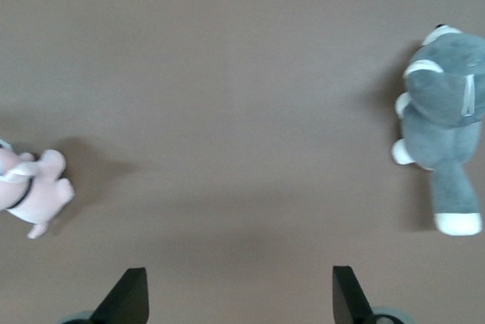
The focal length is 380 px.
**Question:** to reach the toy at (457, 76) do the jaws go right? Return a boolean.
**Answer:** True

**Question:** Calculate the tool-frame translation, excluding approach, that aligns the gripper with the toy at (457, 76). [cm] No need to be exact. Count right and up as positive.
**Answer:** [24, 10]

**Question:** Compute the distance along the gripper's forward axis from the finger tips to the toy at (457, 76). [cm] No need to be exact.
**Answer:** 29

